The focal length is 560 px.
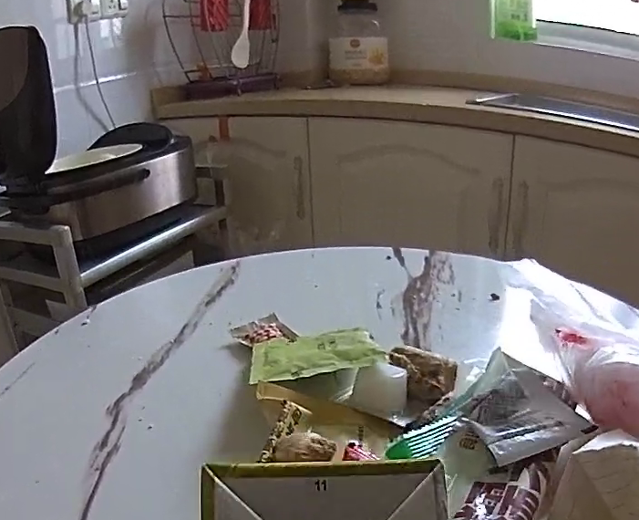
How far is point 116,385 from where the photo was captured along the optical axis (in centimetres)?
35.7

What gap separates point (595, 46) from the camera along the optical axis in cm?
127.5

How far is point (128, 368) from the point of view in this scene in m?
0.378

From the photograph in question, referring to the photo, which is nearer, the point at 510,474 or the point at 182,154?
the point at 510,474

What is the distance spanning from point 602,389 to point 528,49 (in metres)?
1.329

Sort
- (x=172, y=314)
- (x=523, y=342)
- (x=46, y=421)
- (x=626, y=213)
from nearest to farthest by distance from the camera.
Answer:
(x=46, y=421) < (x=523, y=342) < (x=172, y=314) < (x=626, y=213)

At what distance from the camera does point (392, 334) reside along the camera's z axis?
1.332ft

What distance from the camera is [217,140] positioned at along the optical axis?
1232 millimetres

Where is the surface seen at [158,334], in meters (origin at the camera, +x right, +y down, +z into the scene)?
(-0.124, 0.054, 0.421)

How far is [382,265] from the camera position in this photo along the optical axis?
20.60 inches

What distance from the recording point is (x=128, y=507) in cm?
25.1

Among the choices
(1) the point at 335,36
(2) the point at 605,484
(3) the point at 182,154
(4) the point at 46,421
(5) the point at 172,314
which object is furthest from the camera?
(1) the point at 335,36

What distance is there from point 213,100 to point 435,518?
1.239 meters

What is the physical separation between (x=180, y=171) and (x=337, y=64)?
0.632 metres

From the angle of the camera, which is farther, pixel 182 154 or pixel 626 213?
pixel 182 154

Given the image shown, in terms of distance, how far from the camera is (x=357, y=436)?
0.923ft

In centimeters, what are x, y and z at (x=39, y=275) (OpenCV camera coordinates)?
(-44.7, 0.4, 83.9)

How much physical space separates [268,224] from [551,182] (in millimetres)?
599

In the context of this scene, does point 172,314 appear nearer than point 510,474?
No

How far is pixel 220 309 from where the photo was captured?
454 millimetres

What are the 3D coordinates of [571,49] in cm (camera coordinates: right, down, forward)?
(61.7, -56.7, 127.5)

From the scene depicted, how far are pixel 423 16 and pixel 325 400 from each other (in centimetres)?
136.9

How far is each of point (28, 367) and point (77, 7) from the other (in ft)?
3.133
